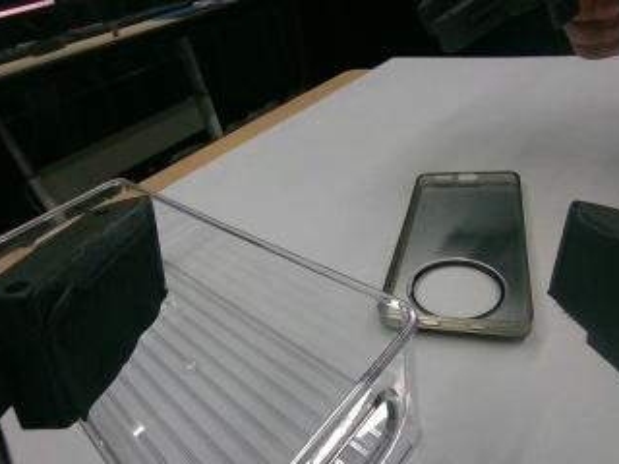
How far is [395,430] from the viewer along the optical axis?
0.520 ft

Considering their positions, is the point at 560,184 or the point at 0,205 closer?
the point at 560,184

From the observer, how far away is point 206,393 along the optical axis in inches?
9.04

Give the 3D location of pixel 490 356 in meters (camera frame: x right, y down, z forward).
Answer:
(0.092, 0.064, 0.210)

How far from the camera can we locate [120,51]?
109.2 centimetres

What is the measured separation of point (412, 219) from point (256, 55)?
2.412 metres

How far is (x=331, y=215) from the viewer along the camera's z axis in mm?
346

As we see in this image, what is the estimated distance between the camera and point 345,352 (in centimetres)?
23.1

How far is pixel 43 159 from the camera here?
164.4 cm

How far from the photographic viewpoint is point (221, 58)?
91.90 inches

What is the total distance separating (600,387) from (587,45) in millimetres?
262

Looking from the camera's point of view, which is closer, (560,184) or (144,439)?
(144,439)

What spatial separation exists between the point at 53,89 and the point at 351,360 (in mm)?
1896

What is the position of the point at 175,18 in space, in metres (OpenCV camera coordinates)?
(-0.396, -0.632, 1.251)

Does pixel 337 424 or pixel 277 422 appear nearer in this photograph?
pixel 337 424

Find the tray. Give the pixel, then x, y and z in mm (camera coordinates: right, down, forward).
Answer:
(246, 327), at (-39, 60, 263)

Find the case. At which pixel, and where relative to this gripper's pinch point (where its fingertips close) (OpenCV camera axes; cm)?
(465, 252), offset (8.9, 1.1, 16.4)

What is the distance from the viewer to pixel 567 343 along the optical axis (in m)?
0.206

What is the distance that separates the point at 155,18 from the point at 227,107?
108.4 centimetres
